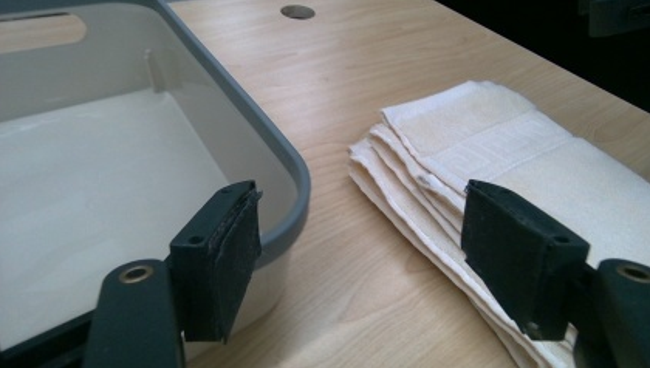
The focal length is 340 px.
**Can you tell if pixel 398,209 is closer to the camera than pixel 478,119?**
Yes.

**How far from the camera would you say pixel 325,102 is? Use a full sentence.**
The distance between the lens and pixel 325,102 is 0.337 m.

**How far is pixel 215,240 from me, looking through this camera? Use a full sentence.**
From the lens, pixel 215,240 is about 0.071 m away.

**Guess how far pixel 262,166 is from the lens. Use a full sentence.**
The picture puts pixel 262,166 at a depth of 0.184 m.

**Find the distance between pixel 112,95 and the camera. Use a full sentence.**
The range from the camera to pixel 112,95 is 0.301 m.

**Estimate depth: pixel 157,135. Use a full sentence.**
The picture puts pixel 157,135 at a depth of 0.277 m.

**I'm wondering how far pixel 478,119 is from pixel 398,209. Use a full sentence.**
Measured in 3D, the distance from pixel 398,209 to pixel 478,119 is 0.118 m.

